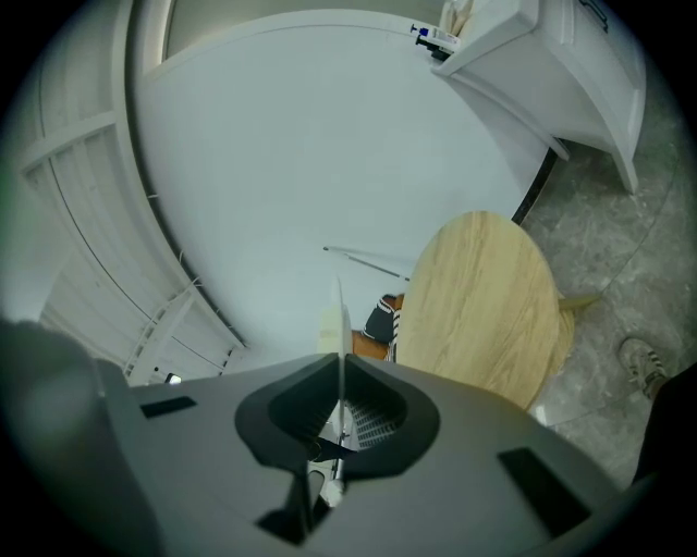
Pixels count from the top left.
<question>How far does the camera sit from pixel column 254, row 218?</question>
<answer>93.1 centimeters.</answer>
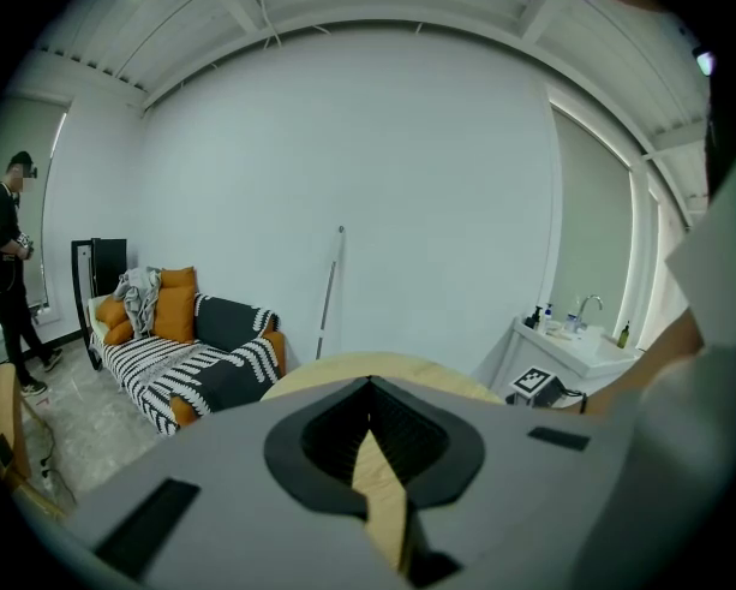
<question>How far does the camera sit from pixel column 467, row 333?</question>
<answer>89.2 centimeters.</answer>
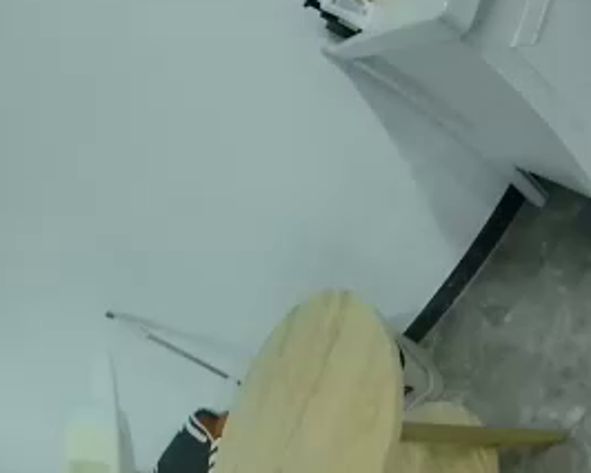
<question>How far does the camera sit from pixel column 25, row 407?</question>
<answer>112.6 centimeters.</answer>
